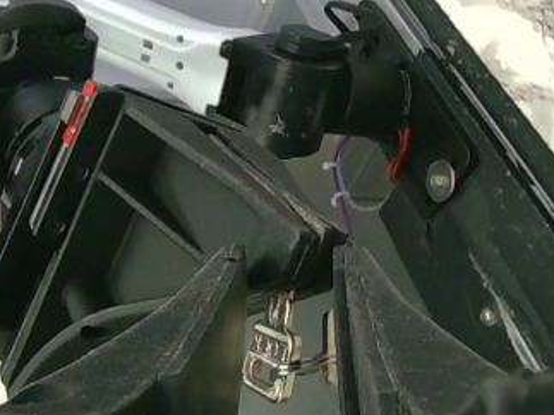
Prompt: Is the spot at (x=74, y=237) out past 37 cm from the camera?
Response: No

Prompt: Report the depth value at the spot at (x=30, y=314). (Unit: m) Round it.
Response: Around 0.21 m

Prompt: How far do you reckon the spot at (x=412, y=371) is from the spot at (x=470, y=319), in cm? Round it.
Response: Around 40 cm

